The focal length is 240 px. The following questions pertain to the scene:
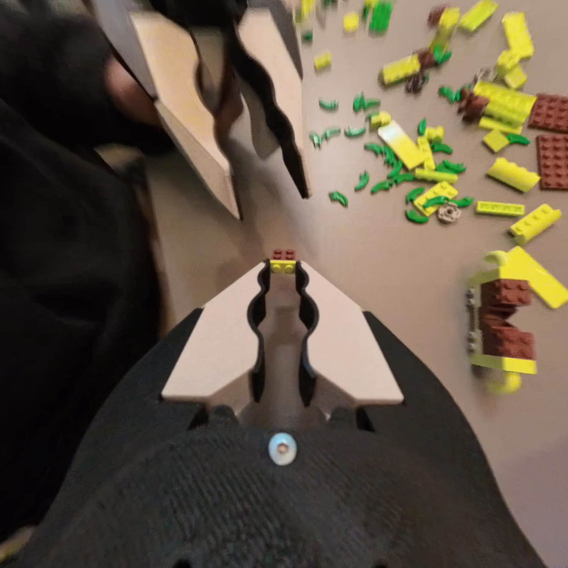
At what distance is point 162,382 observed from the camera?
67mm

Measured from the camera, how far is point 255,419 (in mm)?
182

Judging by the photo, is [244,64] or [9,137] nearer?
[244,64]

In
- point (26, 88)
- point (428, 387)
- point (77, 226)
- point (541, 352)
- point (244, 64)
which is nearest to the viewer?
point (428, 387)

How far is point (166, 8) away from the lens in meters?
0.12

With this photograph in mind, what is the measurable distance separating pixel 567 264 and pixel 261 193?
24.5cm

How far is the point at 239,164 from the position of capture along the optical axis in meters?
0.23

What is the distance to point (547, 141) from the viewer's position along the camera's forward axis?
19.3 centimetres

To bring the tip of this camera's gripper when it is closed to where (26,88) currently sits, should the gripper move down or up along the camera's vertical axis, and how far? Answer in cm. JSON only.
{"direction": "up", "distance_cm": 15.9}

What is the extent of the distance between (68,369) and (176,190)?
169 mm

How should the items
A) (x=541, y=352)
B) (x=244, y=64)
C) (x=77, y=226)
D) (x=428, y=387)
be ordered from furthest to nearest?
1. (x=77, y=226)
2. (x=541, y=352)
3. (x=244, y=64)
4. (x=428, y=387)

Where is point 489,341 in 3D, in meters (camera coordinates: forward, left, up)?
(0.155, -0.134, -0.038)

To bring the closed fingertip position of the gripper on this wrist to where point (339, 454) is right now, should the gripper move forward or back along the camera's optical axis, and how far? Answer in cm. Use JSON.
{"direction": "back", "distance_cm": 10.4}

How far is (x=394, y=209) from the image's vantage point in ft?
0.66

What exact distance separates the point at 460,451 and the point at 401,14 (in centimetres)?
37.0

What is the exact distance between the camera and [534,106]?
0.20m

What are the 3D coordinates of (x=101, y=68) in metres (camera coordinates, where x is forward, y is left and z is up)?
(0.200, 0.153, 0.181)

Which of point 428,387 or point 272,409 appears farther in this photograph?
point 272,409

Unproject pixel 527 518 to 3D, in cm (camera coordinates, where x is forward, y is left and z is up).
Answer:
(15.2, -15.6, -15.0)

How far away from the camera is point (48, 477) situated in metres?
0.19

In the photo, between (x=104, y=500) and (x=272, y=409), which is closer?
(x=104, y=500)

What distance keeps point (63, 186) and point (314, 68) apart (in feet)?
0.84

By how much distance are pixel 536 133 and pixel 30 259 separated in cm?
39.8

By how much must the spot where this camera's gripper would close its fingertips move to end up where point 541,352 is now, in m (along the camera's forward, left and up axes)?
(0.016, -0.182, -0.063)

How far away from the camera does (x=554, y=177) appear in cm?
18.7

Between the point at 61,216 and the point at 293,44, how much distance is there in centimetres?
20.1

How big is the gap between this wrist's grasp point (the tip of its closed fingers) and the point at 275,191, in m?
0.10
